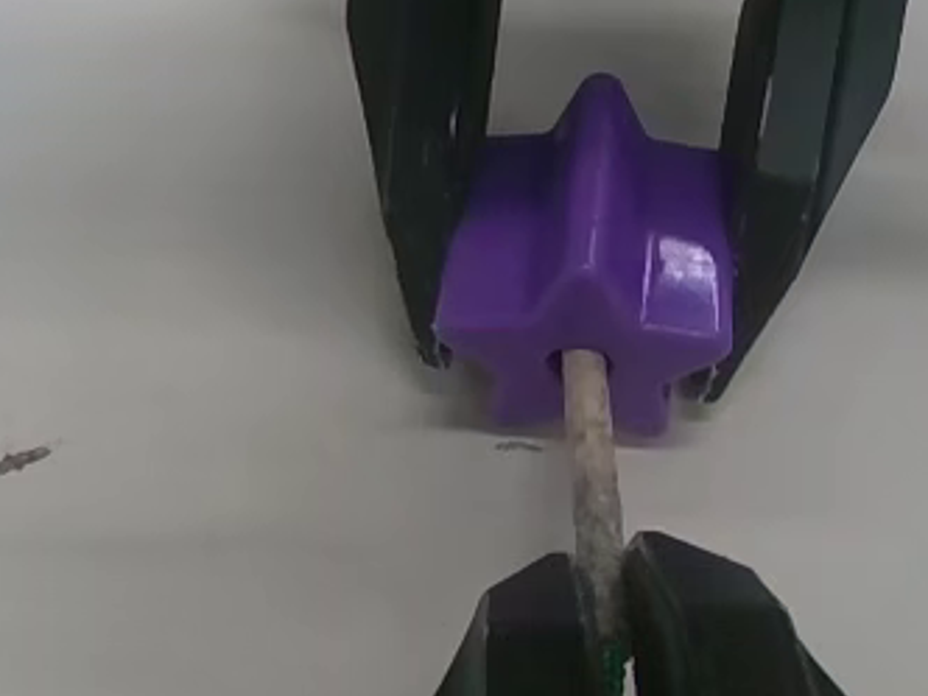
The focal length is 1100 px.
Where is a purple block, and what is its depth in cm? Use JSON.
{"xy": [593, 244], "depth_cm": 11.7}
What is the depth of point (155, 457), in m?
0.135
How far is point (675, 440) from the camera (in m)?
0.138
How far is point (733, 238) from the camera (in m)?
0.126
